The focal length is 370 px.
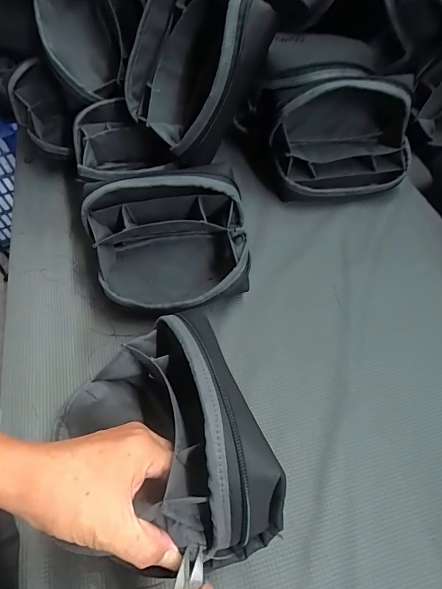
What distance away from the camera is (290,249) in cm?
45.7

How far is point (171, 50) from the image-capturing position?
385 millimetres

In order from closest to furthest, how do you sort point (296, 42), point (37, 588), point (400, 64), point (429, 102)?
point (37, 588) → point (296, 42) → point (400, 64) → point (429, 102)

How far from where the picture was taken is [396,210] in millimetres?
480

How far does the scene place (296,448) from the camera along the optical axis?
339mm

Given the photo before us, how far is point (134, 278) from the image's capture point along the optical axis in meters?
0.425

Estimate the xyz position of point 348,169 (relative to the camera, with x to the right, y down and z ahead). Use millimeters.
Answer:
(164, -160, 469)

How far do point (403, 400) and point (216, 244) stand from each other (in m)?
0.262

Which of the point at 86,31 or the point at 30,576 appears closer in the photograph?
the point at 30,576

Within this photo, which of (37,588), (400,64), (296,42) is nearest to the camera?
(37,588)

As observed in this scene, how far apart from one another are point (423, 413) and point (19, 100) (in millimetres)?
654

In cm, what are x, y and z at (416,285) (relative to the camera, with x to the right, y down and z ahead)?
(23.8, -1.2, 44.5)

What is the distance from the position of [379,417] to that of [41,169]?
0.589 m

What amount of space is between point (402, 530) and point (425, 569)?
1.14 inches

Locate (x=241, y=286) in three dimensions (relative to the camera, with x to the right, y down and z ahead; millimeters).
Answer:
(22, -8, 396)

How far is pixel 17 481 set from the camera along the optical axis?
0.648ft

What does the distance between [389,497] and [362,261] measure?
0.259m

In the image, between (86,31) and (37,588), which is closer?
(37,588)

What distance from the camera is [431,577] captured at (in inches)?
11.47

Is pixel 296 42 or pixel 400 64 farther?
pixel 400 64

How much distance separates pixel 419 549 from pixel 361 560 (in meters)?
0.050

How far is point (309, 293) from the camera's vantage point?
434 mm

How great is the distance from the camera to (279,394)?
36.9 cm
